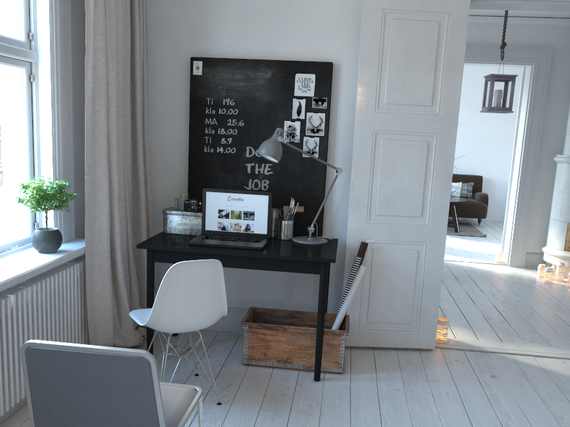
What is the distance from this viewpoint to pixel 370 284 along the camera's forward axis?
12.6 ft

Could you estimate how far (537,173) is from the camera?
6.69m

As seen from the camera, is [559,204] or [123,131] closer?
[123,131]

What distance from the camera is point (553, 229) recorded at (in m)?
6.40

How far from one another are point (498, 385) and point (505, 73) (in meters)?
8.19

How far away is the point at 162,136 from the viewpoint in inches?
159

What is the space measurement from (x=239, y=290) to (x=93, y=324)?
1.10 metres

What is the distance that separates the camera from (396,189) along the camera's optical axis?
377 cm

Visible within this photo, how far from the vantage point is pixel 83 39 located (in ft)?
11.5

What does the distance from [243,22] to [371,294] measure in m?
2.01

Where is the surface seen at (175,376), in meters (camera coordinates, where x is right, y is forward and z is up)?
(-0.65, 3.34, -0.96)

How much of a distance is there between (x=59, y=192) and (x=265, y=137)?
143 cm

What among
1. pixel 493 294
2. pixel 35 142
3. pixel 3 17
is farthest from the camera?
pixel 493 294

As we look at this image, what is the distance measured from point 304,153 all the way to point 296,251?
2.12 feet

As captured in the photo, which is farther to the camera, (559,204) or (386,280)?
(559,204)

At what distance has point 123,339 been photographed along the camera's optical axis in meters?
3.60

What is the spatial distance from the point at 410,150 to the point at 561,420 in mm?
1798

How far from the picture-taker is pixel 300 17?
3.82m

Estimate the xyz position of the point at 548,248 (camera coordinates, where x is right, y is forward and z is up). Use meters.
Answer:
(2.96, 6.46, -0.40)

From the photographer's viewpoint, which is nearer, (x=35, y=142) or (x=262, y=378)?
(x=35, y=142)

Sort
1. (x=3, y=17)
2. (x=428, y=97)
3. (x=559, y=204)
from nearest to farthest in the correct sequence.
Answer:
(x=3, y=17) < (x=428, y=97) < (x=559, y=204)

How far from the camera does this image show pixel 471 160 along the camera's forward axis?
10608mm

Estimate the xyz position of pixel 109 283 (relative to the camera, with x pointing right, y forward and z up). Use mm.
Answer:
(-1043, 3402, -415)
